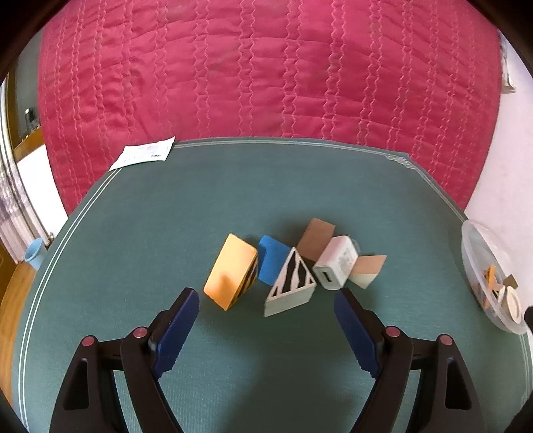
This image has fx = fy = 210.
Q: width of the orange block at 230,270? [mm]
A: 37 mm
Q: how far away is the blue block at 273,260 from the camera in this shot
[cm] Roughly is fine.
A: 18 cm
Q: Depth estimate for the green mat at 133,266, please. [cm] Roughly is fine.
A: 18 cm
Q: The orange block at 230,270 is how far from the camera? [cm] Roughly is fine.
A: 16 cm
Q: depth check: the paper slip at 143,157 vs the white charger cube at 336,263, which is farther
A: the paper slip
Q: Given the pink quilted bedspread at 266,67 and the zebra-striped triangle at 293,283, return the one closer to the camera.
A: the zebra-striped triangle
